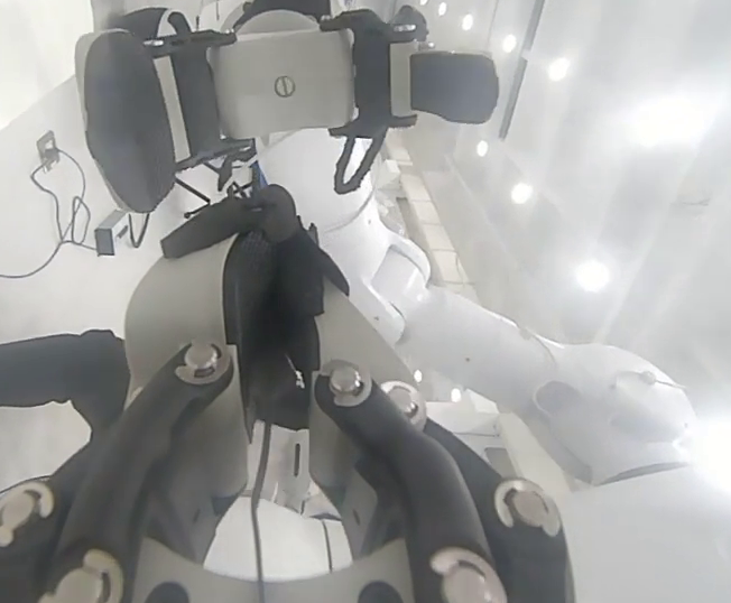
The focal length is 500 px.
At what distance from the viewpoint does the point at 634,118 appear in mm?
4924

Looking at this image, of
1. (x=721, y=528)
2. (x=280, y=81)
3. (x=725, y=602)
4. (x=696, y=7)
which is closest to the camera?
(x=280, y=81)

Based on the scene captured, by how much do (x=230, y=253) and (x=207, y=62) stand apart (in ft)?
0.347

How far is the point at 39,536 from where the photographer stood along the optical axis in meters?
0.065

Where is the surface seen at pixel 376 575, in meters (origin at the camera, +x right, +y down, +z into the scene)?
(0.000, 0.035, 0.070)

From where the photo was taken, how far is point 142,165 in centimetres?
14.8

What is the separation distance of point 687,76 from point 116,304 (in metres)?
4.905

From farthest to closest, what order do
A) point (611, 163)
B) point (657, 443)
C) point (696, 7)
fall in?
point (611, 163), point (696, 7), point (657, 443)

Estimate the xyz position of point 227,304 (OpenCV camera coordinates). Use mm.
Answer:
(-32, 0, 108)

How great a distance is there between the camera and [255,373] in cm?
11.9

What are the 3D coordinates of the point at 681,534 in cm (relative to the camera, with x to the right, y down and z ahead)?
(20.4, 15.1, 39.3)

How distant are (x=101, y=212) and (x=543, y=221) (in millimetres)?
4981

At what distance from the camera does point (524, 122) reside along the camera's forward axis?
602.5cm

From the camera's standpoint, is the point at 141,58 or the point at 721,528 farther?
the point at 721,528

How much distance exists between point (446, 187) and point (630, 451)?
655.7 cm

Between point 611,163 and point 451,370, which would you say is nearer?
point 451,370

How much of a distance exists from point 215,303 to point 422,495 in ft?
0.192

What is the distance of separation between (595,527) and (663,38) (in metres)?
5.460

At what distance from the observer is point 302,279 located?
0.399 ft

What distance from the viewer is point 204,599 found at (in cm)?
6.2

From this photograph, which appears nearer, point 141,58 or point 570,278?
point 141,58

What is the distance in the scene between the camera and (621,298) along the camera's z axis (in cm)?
537.8

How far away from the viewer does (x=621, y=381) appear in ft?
1.793
